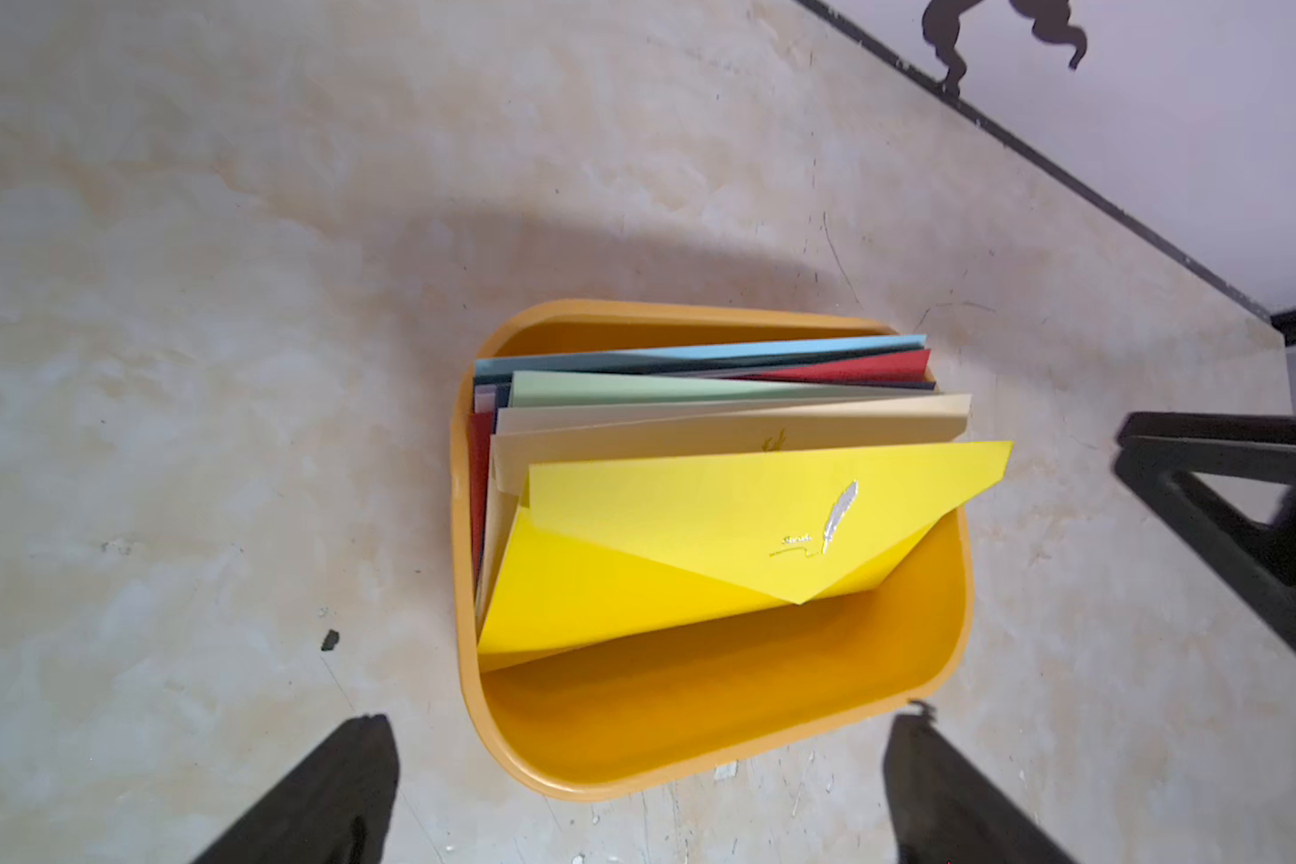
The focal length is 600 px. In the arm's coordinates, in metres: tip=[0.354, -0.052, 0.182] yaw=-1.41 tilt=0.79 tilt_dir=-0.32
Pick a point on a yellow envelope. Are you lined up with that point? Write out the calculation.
Yellow envelope: pixel (690, 552)
Where the gripper would land, going straight down: (481, 650)
Error right in the image ≈ 0.063 m
Error up in the image ≈ 0.029 m
Image right, in the arm's axes = (cos(yaw), sin(yaw)) = (cos(-1.41), sin(-1.41)) = (0.160, -0.987)
Image up, in the arm's axes = (-sin(yaw), cos(yaw)) = (0.987, 0.160)
Move = error right × image right + error up × image up = 0.063 × (0.160, -0.987) + 0.029 × (0.987, 0.160) = (0.039, -0.058) m
Target = tip + move = (0.354, -0.052) + (0.039, -0.058) = (0.393, -0.110) m
Length of the move = √(0.039² + (-0.058)²) = 0.070 m
Lined up (within 0.02 m)? 0.070 ≥ 0.02, so no
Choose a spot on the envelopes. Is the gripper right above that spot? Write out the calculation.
Envelopes: pixel (699, 404)
Where the gripper would land, going straight down: (481, 650)
Error right in the image ≈ 0.069 m
Error up in the image ≈ 0.078 m
Image right, in the arm's axes = (cos(yaw), sin(yaw)) = (cos(-1.41), sin(-1.41)) = (0.160, -0.987)
Image up, in the arm's axes = (-sin(yaw), cos(yaw)) = (0.987, 0.160)
Move = error right × image right + error up × image up = 0.069 × (0.160, -0.987) + 0.078 × (0.987, 0.160) = (0.088, -0.056) m
Target = tip + move = (0.354, -0.052) + (0.088, -0.056) = (0.442, -0.108) m
Length of the move = √(0.088² + (-0.056)²) = 0.104 m
Lined up (within 0.02 m)? 0.104 ≥ 0.02, so no
